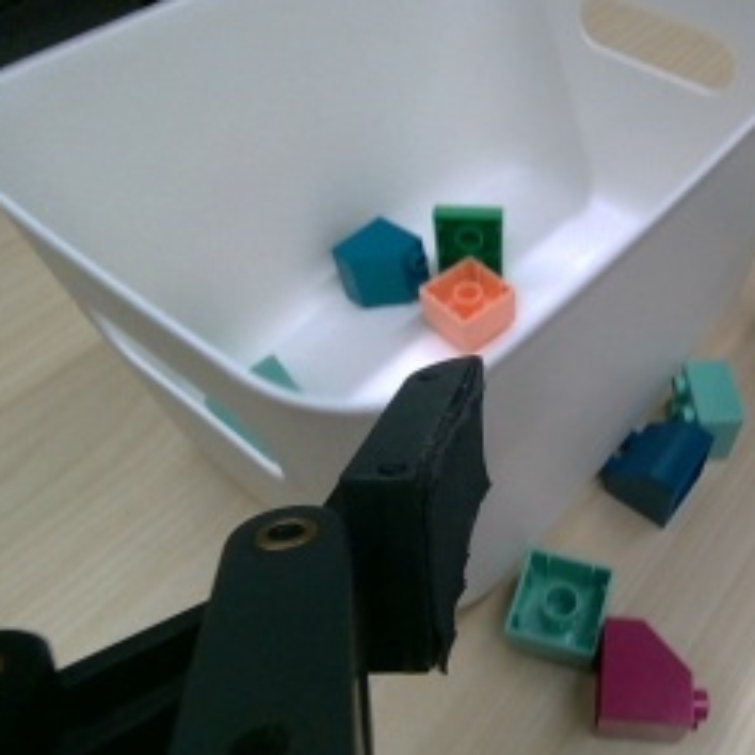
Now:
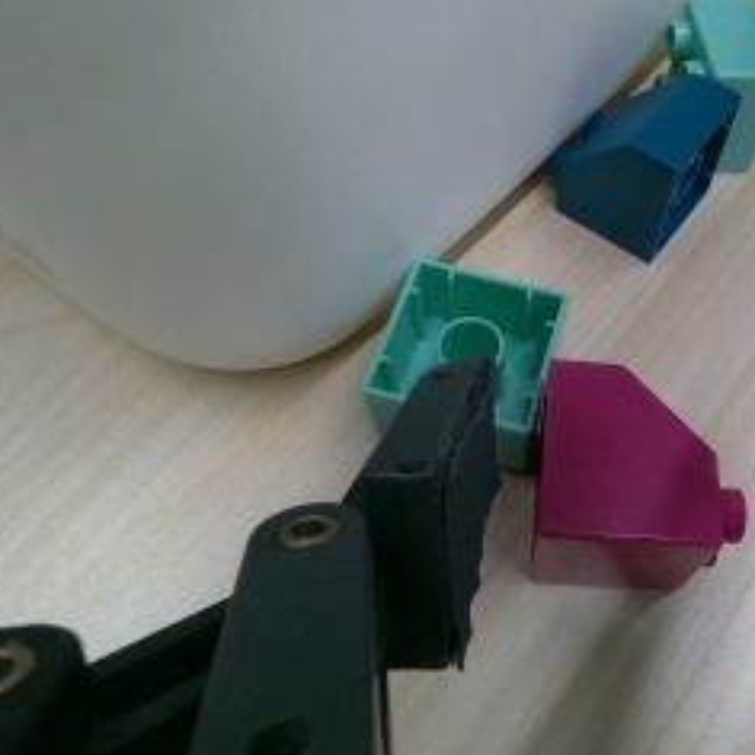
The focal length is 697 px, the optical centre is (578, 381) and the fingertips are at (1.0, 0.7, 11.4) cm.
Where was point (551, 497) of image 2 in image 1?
[606, 696]
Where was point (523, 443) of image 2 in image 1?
[589, 660]
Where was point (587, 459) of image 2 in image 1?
[624, 675]
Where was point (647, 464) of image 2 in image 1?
[655, 677]
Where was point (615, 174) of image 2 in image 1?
[642, 473]
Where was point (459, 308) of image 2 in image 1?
[552, 573]
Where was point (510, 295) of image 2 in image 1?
[582, 570]
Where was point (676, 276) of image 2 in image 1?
[680, 537]
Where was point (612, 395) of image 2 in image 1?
[638, 639]
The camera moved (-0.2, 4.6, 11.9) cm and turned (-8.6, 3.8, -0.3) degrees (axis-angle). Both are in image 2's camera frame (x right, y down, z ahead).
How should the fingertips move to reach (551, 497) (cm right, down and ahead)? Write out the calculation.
In image 1: (606, 696)
Lens distortion: small
With the camera's turn undone = (606, 696) rotated by (8.6, -3.8, 0.3) degrees = (558, 577)
Shift in y = 577 - 497 = 80 px
Pixels from centre = 577 - 381 = 196 px
Depth = (focal length × move down - pixels from centre × move ahead) / shift = (697 × 4.6 - 196 × 11.9) / 80 = (3206.2 - 2332.4) / 80 = 873.8 / 80 = 10.9 cm
Right of the camera = (x - centre x) × depth / focal length = (551 - 578) × 10.9 / 697 = -0.4 cm
Down from the camera = (y - centre y) × depth / focal length = (497 - 381) × 10.9 / 697 = 1.8 cm
From the fingertips = (right, down, depth) - fingertips = (-0.4, 1.8, 10.9) - (1.0, 0.7, 11.4) = (-1.4, 1.1, -0.5) cm
Would the fingertips close on that exact spot? yes
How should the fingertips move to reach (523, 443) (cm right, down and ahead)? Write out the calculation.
In image 1: (589, 660)
Lens distortion: small
With the camera's turn undone = (589, 660) rotated by (8.6, -3.8, 0.3) degrees = (542, 545)
Shift in y = 545 - 443 = 102 px
Pixels from centre = 545 - 381 = 164 px
Depth = (focal length × move down - pixels from centre × move ahead) / shift = (697 × 4.6 - 164 × 11.9) / 102 = (3206.2 - 1951.6) / 102 = 1254.6 / 102 = 12.3 cm
Right of the camera = (x - centre x) × depth / focal length = (523 - 578) × 12.3 / 697 = -1.0 cm
Down from the camera = (y - centre y) × depth / focal length = (443 - 381) × 12.3 / 697 = 1.1 cm
From the fingertips = (right, down, depth) - fingertips = (-1.0, 1.1, 12.3) - (1.0, 0.7, 11.4) = (-2.0, 0.4, 0.9) cm
Would the fingertips close on that exact spot? maybe
